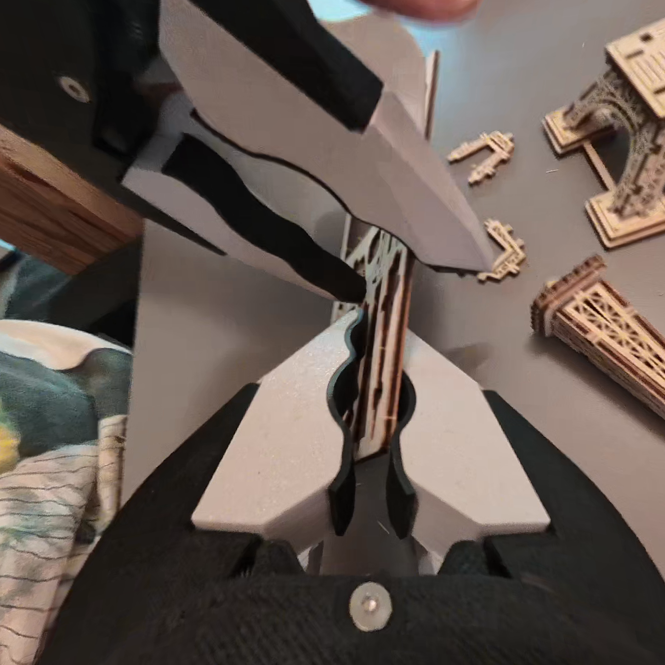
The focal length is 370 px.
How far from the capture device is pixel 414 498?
0.07 m

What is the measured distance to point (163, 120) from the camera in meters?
0.12

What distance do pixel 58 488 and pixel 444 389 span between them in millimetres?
272

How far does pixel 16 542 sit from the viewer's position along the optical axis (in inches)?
8.93

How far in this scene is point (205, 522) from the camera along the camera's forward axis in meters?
0.07

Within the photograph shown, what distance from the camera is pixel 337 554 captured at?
14.4cm

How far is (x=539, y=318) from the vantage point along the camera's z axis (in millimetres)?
125

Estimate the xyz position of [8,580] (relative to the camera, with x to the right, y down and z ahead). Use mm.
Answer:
(-173, 136, 217)

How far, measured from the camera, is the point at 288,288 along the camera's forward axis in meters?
0.23

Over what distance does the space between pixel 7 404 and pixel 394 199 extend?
0.30 m

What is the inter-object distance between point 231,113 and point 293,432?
0.07 m

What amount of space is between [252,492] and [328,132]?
7.5 centimetres

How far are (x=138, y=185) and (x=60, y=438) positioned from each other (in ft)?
0.74

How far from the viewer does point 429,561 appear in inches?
4.95

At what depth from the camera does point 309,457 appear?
75mm

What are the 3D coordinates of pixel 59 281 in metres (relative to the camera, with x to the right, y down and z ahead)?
(-1.635, -0.301, 2.491)

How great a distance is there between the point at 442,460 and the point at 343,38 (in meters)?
0.11

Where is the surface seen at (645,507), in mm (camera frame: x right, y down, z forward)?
(97, 54, 101)
